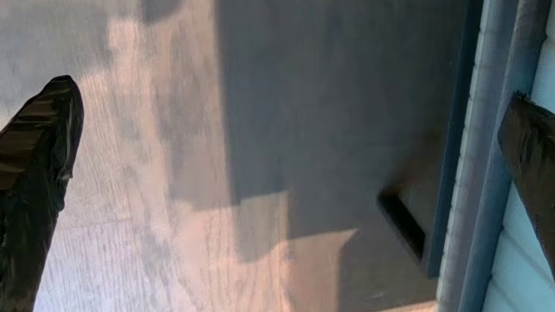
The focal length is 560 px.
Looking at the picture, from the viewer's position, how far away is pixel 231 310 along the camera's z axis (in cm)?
55.5

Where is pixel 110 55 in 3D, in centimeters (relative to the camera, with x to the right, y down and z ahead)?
(-12.2, -7.3, 39.3)

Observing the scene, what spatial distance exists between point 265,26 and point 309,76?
58 mm

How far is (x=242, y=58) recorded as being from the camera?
0.42 m

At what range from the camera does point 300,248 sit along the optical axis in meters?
0.54

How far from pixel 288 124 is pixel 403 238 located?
0.470 feet

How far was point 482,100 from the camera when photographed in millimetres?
328

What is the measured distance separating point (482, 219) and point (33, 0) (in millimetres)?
321

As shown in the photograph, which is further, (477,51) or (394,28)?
(394,28)

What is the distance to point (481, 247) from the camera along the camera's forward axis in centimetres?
34.4

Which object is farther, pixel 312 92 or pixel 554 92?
pixel 312 92

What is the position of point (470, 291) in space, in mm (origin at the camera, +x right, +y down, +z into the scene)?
(120, 85, 357)

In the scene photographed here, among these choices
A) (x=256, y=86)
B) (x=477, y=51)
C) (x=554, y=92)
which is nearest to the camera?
(x=554, y=92)

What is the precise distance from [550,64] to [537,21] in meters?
0.02

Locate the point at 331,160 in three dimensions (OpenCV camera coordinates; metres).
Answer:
(0.047, 0.004, 0.492)

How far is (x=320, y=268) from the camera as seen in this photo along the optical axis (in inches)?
21.97

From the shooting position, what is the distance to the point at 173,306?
53.2 cm

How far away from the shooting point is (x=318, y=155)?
0.49 m

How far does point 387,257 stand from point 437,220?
0.559ft

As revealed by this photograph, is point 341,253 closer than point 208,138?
No

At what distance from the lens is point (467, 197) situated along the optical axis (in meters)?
0.36

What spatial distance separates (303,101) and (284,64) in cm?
3.8

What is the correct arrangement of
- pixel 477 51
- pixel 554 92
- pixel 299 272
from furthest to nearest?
pixel 299 272 > pixel 477 51 > pixel 554 92
